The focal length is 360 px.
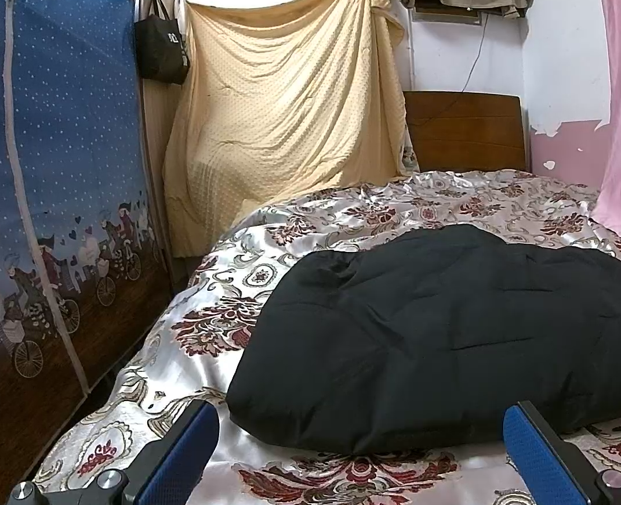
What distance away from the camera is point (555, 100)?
1455 mm

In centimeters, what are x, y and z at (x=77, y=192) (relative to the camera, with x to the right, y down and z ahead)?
(-67.7, -19.6, 86.9)

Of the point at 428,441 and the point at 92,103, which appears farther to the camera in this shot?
the point at 92,103

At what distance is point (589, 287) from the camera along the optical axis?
28.8 centimetres

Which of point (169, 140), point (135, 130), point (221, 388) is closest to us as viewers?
point (221, 388)

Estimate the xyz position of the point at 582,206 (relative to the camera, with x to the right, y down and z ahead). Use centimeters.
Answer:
(89.8, -19.3, 94.8)

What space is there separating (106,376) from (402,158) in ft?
5.54

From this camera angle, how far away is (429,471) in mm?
221

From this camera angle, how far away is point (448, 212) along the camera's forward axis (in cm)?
102.1

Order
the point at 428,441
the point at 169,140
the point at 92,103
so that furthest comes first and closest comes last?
the point at 169,140 → the point at 92,103 → the point at 428,441

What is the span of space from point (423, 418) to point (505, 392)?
67 millimetres

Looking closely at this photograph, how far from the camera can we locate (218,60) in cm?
162.9

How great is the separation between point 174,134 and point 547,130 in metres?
1.91

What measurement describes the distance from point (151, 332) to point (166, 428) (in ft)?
0.94

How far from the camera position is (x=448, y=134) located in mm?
1831

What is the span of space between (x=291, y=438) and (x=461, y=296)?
0.19 m

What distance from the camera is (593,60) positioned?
104.3 cm

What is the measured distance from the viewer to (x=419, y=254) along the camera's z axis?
39.4cm

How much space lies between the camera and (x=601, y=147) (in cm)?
112.5

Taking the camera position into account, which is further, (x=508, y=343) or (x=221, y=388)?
(x=221, y=388)

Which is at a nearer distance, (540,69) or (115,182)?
(115,182)

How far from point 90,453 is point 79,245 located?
0.83 metres

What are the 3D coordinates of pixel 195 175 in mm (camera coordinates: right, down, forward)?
(-499, -339, 1476)
